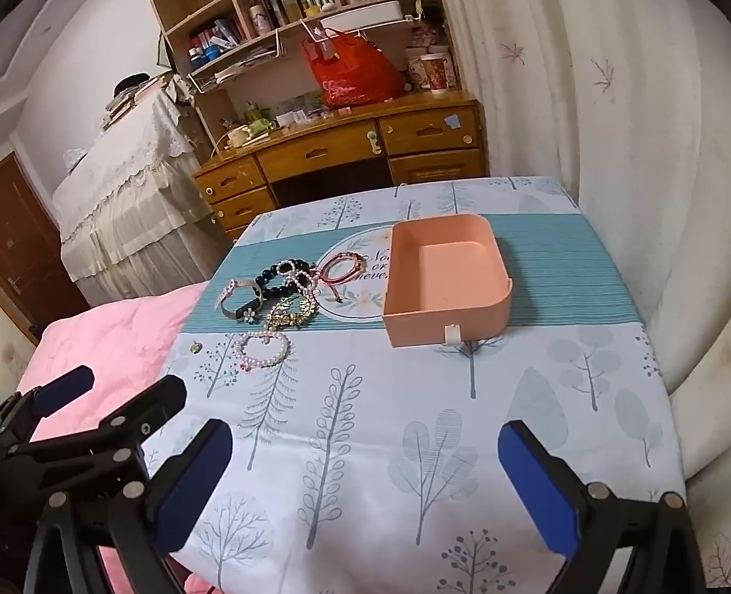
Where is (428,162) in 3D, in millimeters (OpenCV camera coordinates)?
(224, -490, 1065)

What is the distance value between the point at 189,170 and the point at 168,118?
1.001 ft

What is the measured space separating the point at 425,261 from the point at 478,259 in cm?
7.2

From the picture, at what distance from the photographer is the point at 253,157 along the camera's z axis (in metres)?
1.131

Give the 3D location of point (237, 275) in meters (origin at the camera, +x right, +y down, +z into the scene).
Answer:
(-0.230, -0.043, 0.542)

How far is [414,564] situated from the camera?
0.177 metres

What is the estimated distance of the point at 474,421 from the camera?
0.828ft

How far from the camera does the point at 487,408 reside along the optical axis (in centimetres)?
25.8

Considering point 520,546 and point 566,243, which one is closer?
point 520,546

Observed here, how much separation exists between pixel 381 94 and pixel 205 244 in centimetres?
104.5

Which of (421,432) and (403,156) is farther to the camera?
(403,156)

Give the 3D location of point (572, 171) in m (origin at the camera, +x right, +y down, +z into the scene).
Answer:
(0.396, -0.253, 0.486)

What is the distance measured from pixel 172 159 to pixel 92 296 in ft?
4.474

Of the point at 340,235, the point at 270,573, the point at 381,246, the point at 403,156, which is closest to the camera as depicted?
the point at 270,573

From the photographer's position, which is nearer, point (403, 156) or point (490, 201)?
point (490, 201)

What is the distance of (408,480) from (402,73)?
1.522m

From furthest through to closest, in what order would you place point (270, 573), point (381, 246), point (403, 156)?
point (403, 156), point (381, 246), point (270, 573)

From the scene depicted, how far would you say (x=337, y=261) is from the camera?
47.8 cm

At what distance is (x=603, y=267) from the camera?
33.2 cm

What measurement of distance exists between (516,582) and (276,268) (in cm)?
50.8

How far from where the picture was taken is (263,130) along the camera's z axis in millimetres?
1290

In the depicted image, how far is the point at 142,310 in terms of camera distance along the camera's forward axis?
0.844m

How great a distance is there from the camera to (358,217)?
564 mm
